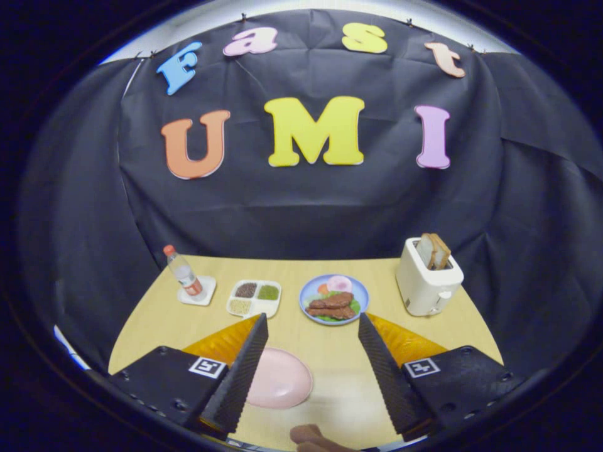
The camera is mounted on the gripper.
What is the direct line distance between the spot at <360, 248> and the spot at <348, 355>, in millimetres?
approx 529 mm
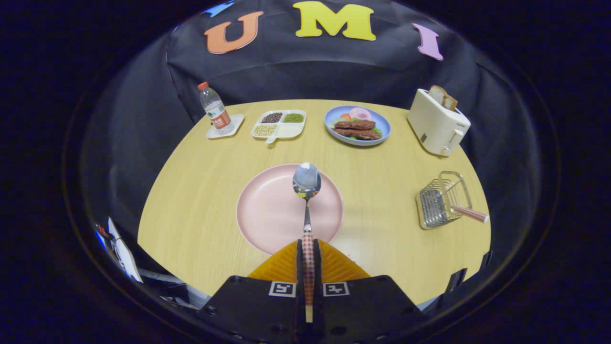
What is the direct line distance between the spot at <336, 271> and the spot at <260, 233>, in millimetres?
approx 208 mm
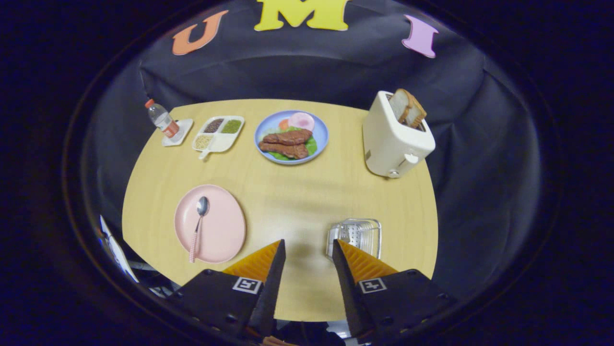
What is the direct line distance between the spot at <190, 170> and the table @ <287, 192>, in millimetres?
approx 303 mm
